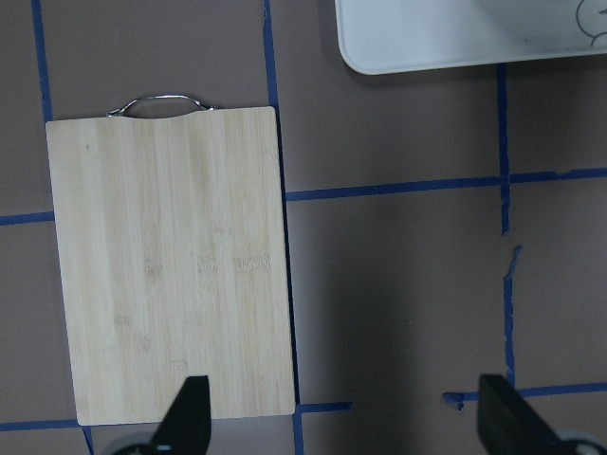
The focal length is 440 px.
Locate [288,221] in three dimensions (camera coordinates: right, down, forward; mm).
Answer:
(-19, -9, 474)

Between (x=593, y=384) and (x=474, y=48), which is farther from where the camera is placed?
(x=593, y=384)

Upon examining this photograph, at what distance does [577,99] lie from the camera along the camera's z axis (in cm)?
45.7

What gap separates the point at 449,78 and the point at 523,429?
0.41 meters

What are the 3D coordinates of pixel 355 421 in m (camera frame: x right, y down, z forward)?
(0.055, 0.216, 0.493)

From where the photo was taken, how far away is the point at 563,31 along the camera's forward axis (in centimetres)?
45.1

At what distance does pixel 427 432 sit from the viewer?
494 millimetres

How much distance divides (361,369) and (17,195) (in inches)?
16.52

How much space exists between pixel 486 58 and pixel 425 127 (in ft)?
0.30

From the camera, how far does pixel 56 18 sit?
45.7 cm

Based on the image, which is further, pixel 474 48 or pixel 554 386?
pixel 554 386

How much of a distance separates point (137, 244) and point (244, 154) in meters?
0.15

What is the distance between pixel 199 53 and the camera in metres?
0.46

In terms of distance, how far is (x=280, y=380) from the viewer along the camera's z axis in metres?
0.48

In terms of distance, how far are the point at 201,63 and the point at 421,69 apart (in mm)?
229

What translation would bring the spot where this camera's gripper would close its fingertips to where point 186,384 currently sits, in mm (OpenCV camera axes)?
(-50, -9, -24)

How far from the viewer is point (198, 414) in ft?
0.43

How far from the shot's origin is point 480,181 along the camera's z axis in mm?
465

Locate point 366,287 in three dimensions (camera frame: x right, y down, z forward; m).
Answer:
(0.066, 0.064, 0.479)

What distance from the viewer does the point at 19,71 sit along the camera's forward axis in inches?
18.18

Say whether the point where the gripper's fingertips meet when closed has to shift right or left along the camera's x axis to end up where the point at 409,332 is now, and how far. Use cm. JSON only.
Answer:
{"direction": "right", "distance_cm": 10.1}

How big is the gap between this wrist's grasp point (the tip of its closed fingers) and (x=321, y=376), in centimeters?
34.6

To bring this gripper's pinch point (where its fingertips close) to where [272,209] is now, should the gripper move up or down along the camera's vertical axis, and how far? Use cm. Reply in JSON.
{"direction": "up", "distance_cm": 7.9}

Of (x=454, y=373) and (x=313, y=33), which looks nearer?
(x=313, y=33)

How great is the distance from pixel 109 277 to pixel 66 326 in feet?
0.24
